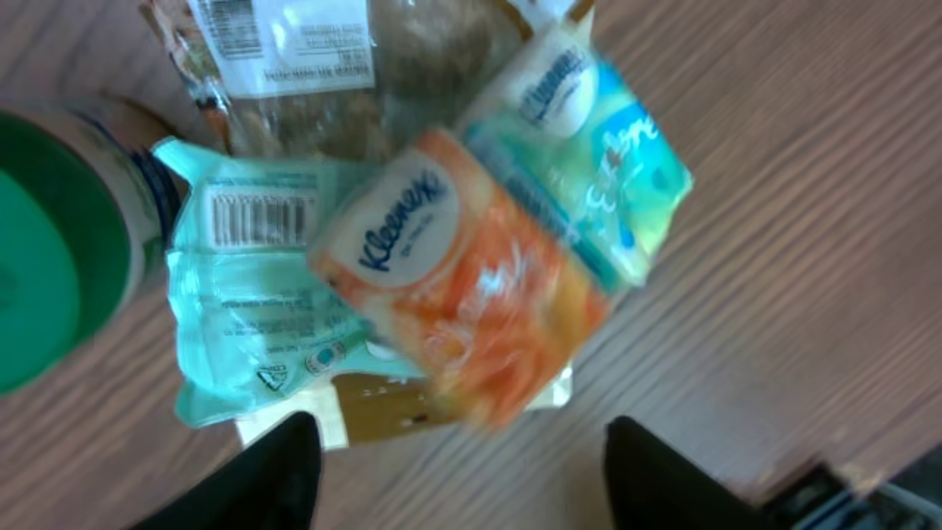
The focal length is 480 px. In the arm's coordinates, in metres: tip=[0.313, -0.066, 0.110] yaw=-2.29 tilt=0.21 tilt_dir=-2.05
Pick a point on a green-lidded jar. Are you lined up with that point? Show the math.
Green-lidded jar: pixel (90, 193)
Where the gripper would land: (441, 350)
Offset right in the picture ≈ -0.080 m
Offset up in the picture ≈ 0.041 m
Picture right, in the arm's axes = (cos(yaw), sin(yaw)) = (cos(-2.29), sin(-2.29)) = (-0.659, -0.752)
Picture up, in the arm's axes = (-sin(yaw), cos(yaw)) = (0.752, -0.659)
Move = offset right × picture right + offset up × picture up = -0.080 × (-0.659, -0.752) + 0.041 × (0.752, -0.659) = (0.084, 0.033) m
New position = tip + move = (0.313, -0.066) + (0.084, 0.033) = (0.397, -0.033) m
Distance to move = √(0.084² + 0.033²) = 0.090 m
Lined up (within 0.02 m)? 0.090 ≥ 0.02, so no
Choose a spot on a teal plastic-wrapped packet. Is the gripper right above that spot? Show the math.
Teal plastic-wrapped packet: pixel (270, 333)
Where the gripper would land: (441, 350)
Offset right in the picture ≈ -0.046 m
Offset up in the picture ≈ -0.002 m
Picture right, in the arm's axes = (cos(yaw), sin(yaw)) = (cos(-2.29), sin(-2.29)) = (-0.659, -0.752)
Picture up, in the arm's axes = (-sin(yaw), cos(yaw)) = (0.752, -0.659)
Move = offset right × picture right + offset up × picture up = -0.046 × (-0.659, -0.752) + (-0.002) × (0.752, -0.659) = (0.029, 0.036) m
New position = tip + move = (0.313, -0.066) + (0.029, 0.036) = (0.342, -0.030) m
Distance to move = √(0.029² + 0.036²) = 0.046 m
Lined up (within 0.02 m)? 0.046 ≥ 0.02, so no
